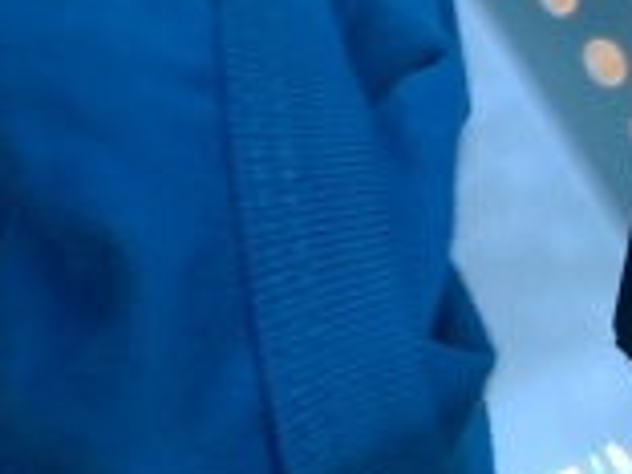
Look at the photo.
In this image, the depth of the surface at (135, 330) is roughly 3.0 inches.
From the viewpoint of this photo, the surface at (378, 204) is 3.5 inches away.
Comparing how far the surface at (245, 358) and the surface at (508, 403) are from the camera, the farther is the surface at (508, 403).
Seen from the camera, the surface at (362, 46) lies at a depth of 4.2 inches.
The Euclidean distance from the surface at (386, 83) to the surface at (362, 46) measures 0.5 inches.
